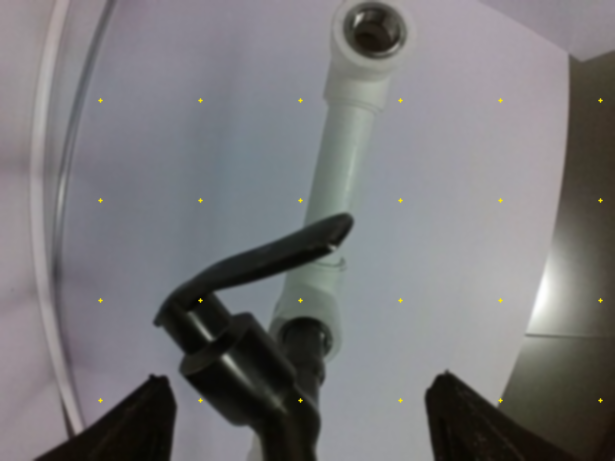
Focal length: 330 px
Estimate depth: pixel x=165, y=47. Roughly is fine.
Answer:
18 in.
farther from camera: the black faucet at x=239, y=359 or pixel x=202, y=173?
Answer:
Pixel x=202, y=173.
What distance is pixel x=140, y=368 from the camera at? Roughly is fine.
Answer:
21 in.
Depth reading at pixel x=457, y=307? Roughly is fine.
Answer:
22 in.
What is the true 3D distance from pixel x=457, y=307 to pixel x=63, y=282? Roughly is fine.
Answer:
29 in.
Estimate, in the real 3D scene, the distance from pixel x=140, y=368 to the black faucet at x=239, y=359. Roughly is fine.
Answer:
22 in.
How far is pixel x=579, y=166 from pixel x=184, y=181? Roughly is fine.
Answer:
33 in.
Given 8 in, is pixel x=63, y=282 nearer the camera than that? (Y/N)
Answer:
N.
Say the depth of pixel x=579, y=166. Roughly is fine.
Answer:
22 in.
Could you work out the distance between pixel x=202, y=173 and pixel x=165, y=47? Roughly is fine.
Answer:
9 in.
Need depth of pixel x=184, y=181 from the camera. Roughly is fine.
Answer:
19 in.
